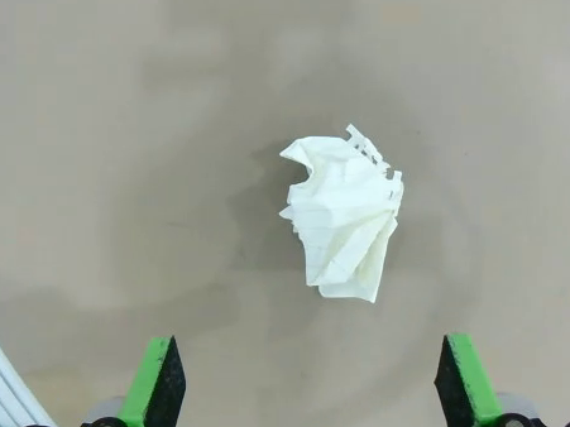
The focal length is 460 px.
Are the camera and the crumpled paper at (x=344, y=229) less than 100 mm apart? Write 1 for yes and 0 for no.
0
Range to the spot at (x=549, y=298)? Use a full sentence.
The spot at (x=549, y=298) lies at roughly 228 mm from the camera.
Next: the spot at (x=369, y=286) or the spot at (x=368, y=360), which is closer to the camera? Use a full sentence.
Between the spot at (x=369, y=286) and the spot at (x=368, y=360), the one closer to the camera is the spot at (x=369, y=286).
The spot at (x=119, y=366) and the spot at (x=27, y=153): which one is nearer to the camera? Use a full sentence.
The spot at (x=119, y=366) and the spot at (x=27, y=153) differ in depth, and the closer of them is the spot at (x=27, y=153).
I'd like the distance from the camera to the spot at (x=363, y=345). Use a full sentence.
By my estimate, the spot at (x=363, y=345) is 229 mm from the camera.
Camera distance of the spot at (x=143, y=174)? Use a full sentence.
The spot at (x=143, y=174) appears at a camera distance of 200 mm.
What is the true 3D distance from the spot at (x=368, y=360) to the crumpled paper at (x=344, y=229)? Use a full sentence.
As the crow flies, the spot at (x=368, y=360) to the crumpled paper at (x=344, y=229) is 97 mm.
